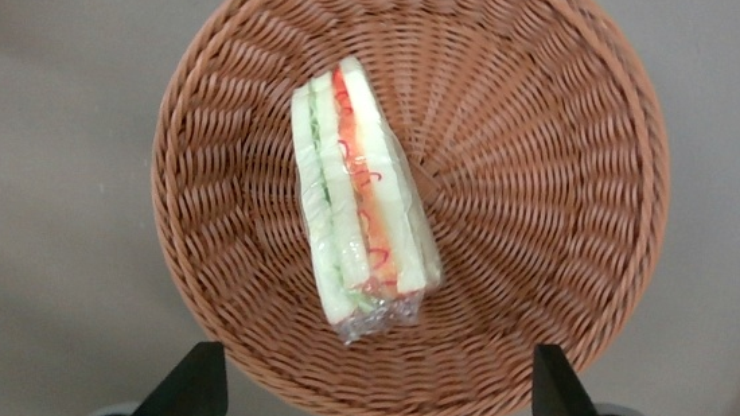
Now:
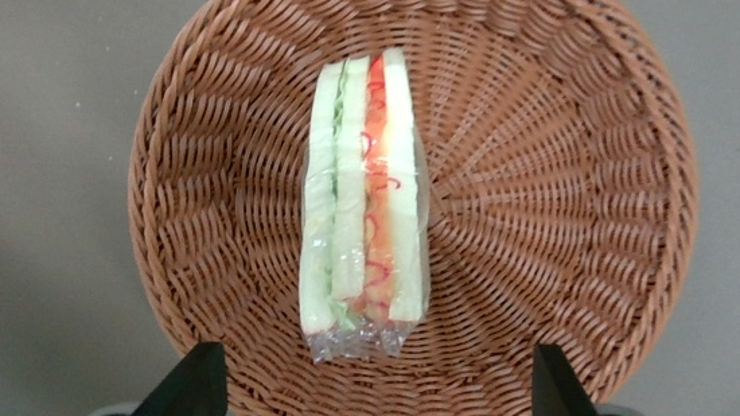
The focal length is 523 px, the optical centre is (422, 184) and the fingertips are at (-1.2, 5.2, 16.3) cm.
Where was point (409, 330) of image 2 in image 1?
[419, 297]
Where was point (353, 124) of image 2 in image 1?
[329, 135]
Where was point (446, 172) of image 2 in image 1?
[429, 152]
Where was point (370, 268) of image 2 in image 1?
[372, 255]
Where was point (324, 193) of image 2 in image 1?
[319, 202]
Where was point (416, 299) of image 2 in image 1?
[418, 270]
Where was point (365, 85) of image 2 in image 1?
[332, 98]
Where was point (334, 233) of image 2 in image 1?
[333, 234]
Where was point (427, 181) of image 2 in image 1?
[407, 166]
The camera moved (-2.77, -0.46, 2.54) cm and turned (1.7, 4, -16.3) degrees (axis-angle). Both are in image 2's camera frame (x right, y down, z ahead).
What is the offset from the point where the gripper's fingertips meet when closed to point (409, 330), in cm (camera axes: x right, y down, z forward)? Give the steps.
Match in image 1: (419, 297)
Lens distortion: small
Without the rotation = (419, 297) rotated by (-1.7, -4, 16.3) degrees = (349, 303)
Disparity in x = 349 - 409 = -60 px
Pixels from centre = 349 - 422 = -73 px
Depth = (focal length * move right - pixels from centre * move ahead) / disparity = (523 * (-2.77) - (-73) * 2.54) / (-60) = (-1448.71 - (-185.42)) / (-60) = -1263.29 / (-60) = 21.1 cm
Right of the camera = (x - centre x) * depth / focal length = (409 - 422) * 21.1 / 523 = -0.5 cm
Down from the camera = (y - centre y) * depth / focal length = (330 - 184) * 21.1 / 523 = 5.9 cm
Offset = (right, down, depth) - fingertips = (-0.5, 5.9, 21.1) - (-1.2, 5.2, 16.3) = (0.7, 0.7, 4.8) cm
Between the fingers? no
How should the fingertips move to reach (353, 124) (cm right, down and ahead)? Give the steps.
Match in image 1: (329, 135)
Lens distortion: small
Without the rotation = (329, 135) rotated by (-1.7, -4, 16.3) degrees = (307, 120)
Disparity in x = 307 - 353 = -46 px
Pixels from centre = 307 - 422 = -115 px
Depth = (focal length * move right - pixels from centre * move ahead) / disparity = (523 * (-2.77) - (-115) * 2.54) / (-46) = (-1448.71 - (-292.1)) / (-46) = -1156.61 / (-46) = 25.1 cm
Right of the camera = (x - centre x) * depth / focal length = (353 - 422) * 25.1 / 523 = -3.3 cm
Down from the camera = (y - centre y) * depth / focal length = (124 - 184) * 25.1 / 523 = -2.9 cm
Offset = (right, down, depth) - fingertips = (-3.3, -2.9, 25.1) - (-1.2, 5.2, 16.3) = (-2.1, -8.1, 8.8) cm
Between the fingers? no
